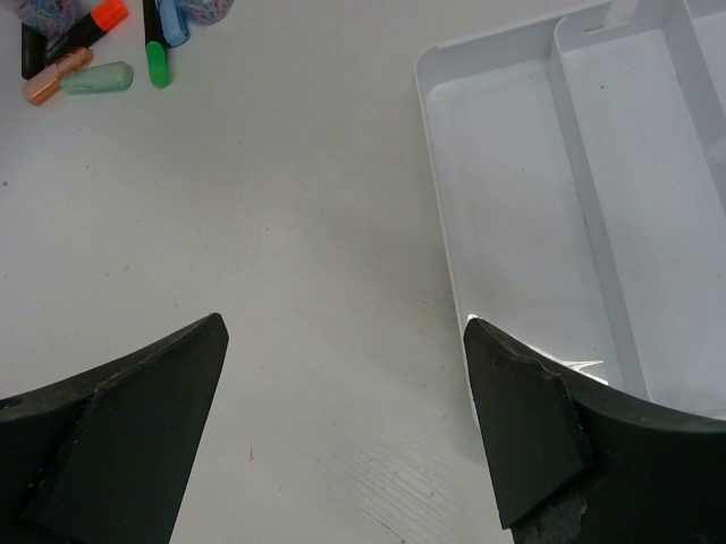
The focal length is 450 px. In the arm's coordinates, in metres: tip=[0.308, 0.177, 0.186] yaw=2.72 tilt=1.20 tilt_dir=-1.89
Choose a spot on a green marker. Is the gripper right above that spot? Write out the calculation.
Green marker: pixel (160, 78)
Going straight down, the gripper lands at: (419, 372)
Error right in the image ≈ -0.235 m
Error up in the image ≈ 0.276 m
Image right, in the arm's axes = (cos(yaw), sin(yaw)) = (cos(2.72), sin(2.72)) = (-0.912, 0.409)
Image up, in the arm's axes = (-sin(yaw), cos(yaw)) = (-0.409, -0.912)
Move = error right · image right + error up · image up = -0.235 · (-0.912, 0.409) + 0.276 · (-0.409, -0.912) = (0.101, -0.348) m
Goal = tip + move = (0.308, 0.177) + (0.101, -0.348) = (0.409, -0.171) m
Length of the move = √(0.101² + (-0.348)²) = 0.362 m
Lined up (within 0.02 m)? 0.362 ≥ 0.02, so no
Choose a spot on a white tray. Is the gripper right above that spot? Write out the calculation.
White tray: pixel (575, 133)
Going straight down, the gripper lands at: (419, 372)
Error right in the image ≈ 0.113 m
Error up in the image ≈ 0.149 m
Image right, in the arm's axes = (cos(yaw), sin(yaw)) = (cos(2.72), sin(2.72)) = (-0.912, 0.409)
Image up, in the arm's axes = (-sin(yaw), cos(yaw)) = (-0.409, -0.912)
Move = error right · image right + error up · image up = 0.113 · (-0.912, 0.409) + 0.149 · (-0.409, -0.912) = (-0.164, -0.090) m
Goal = tip + move = (0.308, 0.177) + (-0.164, -0.090) = (0.144, 0.087) m
Length of the move = √((-0.164)² + (-0.090)²) = 0.187 m
Lined up (within 0.02 m)? 0.187 ≥ 0.02, so no
